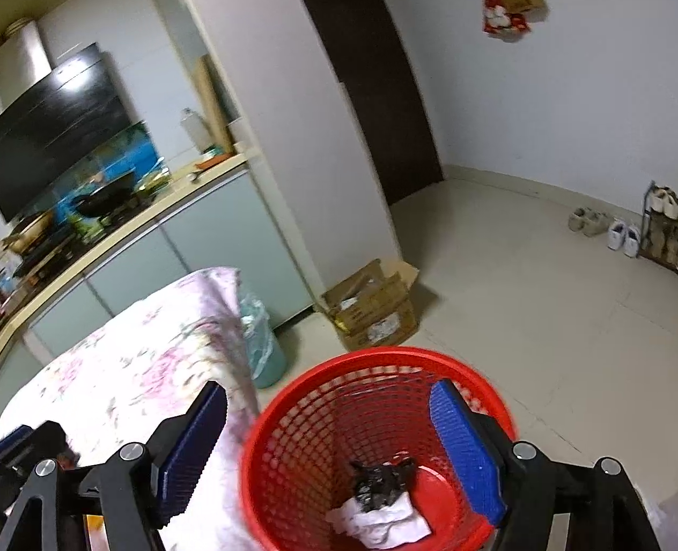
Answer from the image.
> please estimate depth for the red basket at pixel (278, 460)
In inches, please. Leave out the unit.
9.7
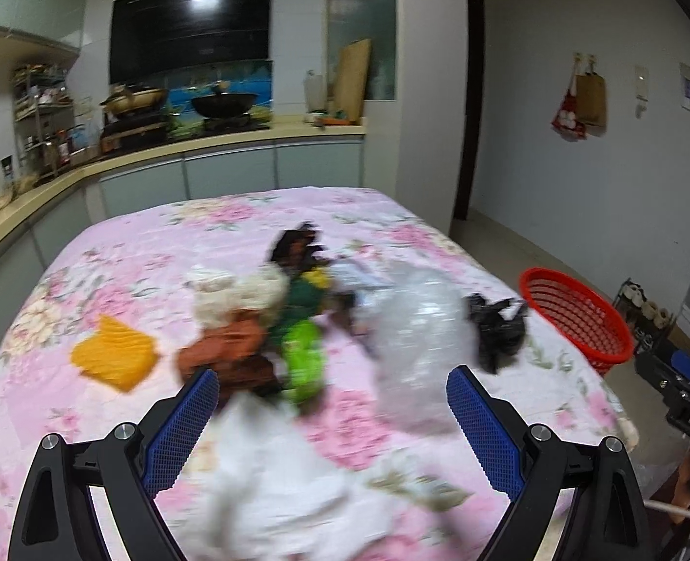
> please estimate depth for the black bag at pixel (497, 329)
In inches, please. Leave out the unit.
8.4
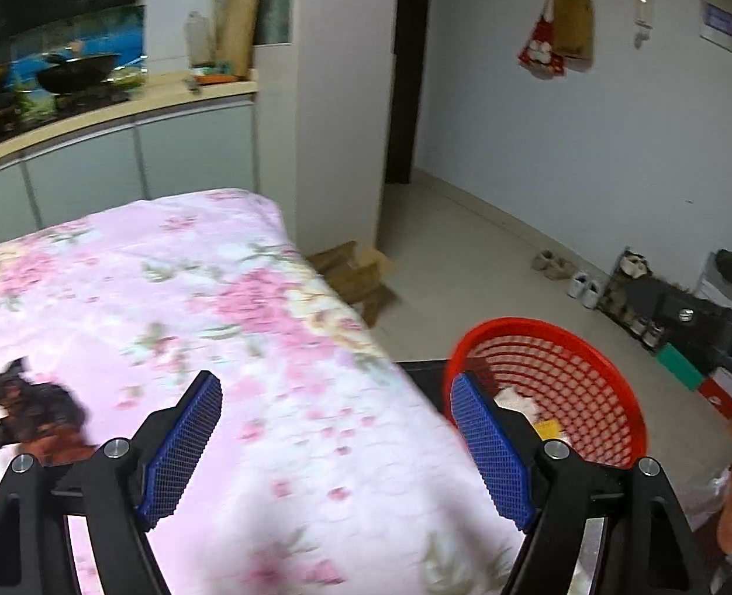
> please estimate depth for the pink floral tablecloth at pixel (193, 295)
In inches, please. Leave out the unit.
11.3
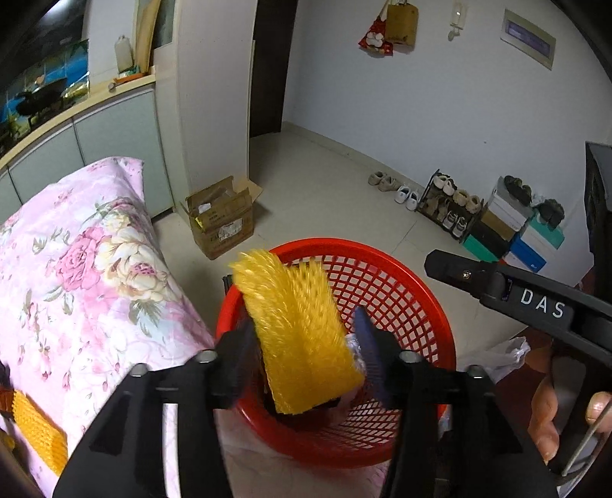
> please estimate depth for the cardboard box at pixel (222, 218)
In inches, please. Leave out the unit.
36.1
